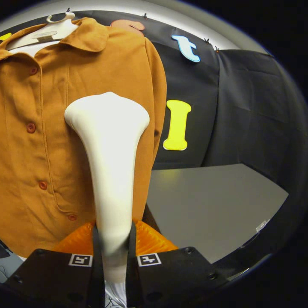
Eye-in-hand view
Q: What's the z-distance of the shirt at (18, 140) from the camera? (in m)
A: Approximately 0.122 metres.
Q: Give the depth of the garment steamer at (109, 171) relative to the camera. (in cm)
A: The depth is 10.3 centimetres.
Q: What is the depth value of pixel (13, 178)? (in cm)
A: I'd estimate 12.5 centimetres.
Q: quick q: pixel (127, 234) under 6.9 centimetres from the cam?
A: No
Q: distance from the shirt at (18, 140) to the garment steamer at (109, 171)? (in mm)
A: Best guess: 150 millimetres.
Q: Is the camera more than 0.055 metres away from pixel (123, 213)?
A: Yes
